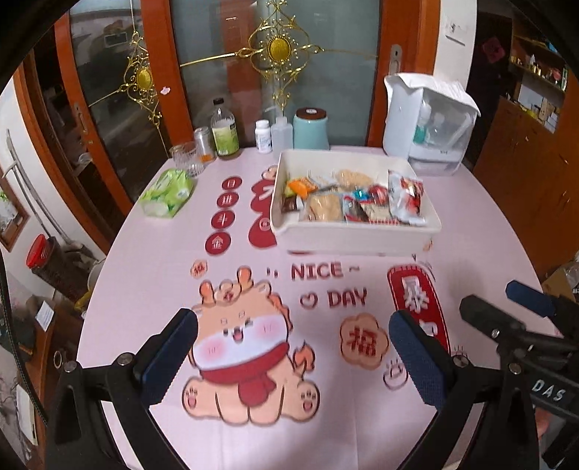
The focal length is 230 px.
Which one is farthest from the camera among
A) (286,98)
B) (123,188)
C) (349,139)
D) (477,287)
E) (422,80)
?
(123,188)

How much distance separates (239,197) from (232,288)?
0.249 metres

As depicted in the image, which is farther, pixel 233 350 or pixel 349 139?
pixel 349 139

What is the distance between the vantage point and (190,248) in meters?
0.449

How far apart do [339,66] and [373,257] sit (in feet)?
1.876

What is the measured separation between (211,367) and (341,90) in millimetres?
787

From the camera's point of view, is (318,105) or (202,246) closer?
(202,246)

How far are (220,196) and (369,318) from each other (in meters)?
0.441

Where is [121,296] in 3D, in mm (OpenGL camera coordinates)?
(-352, -123, -373)

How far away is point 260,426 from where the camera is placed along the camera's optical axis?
0.773ft

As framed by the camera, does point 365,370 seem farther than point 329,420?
Yes

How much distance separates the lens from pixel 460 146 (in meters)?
0.524

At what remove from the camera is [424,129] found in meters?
0.522

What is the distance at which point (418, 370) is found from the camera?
0.071 m

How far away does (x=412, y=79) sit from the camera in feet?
1.370

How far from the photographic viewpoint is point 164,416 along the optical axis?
0.760 ft

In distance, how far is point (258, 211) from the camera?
0.514 meters

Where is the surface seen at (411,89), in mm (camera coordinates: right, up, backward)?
(305, 373, -433)

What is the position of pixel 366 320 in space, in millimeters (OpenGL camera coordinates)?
(126, -138, -341)

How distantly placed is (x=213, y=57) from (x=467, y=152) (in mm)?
3187

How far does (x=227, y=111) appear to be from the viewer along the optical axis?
0.584 meters

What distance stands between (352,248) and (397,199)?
13.3 centimetres

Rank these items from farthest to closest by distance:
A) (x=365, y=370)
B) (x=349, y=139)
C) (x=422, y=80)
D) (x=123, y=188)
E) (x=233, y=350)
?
(x=123, y=188) > (x=349, y=139) > (x=422, y=80) > (x=233, y=350) > (x=365, y=370)
